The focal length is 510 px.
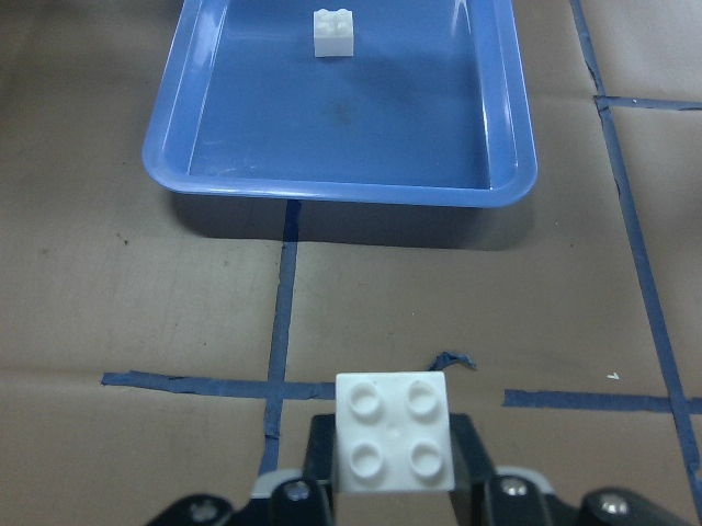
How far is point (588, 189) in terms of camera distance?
1.222 ft

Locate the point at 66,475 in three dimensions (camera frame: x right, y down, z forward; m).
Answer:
(-0.159, 0.118, 0.276)

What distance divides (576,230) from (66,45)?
439 mm

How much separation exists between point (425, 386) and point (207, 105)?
328mm

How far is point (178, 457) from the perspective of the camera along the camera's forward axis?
0.282 m

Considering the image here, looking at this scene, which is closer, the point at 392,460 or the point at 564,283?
the point at 392,460

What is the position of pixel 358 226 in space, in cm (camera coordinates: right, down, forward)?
(0.0, -2.3, 35.2)

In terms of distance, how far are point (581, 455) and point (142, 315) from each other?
0.275 meters

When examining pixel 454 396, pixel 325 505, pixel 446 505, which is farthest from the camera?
pixel 454 396

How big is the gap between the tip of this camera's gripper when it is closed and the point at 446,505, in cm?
14.0

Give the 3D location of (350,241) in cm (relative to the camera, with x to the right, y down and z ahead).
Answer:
(-0.5, -1.2, 34.6)

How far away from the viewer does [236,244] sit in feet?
1.126

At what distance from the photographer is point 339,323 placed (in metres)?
0.319

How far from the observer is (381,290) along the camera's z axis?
1.083 feet

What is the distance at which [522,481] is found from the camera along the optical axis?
0.372 ft

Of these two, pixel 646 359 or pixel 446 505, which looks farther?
pixel 646 359

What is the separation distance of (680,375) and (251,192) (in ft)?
0.950

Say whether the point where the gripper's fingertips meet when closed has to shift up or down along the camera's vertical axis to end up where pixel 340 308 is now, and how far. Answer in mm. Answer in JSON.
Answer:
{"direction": "up", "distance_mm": 29}

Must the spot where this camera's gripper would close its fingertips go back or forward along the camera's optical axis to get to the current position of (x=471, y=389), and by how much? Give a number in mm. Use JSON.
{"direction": "forward", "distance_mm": 143}

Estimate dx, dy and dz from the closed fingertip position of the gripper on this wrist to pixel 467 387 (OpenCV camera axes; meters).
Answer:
(0.055, 0.016, 0.143)

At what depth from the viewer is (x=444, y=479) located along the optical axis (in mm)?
137

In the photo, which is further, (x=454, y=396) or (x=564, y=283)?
(x=564, y=283)

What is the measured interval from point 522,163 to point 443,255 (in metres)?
0.081

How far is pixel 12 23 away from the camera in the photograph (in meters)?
0.439

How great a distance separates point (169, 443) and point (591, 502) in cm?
24.3

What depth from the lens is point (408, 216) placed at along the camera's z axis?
0.357m

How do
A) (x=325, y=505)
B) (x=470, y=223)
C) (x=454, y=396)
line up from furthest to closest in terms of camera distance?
1. (x=470, y=223)
2. (x=454, y=396)
3. (x=325, y=505)
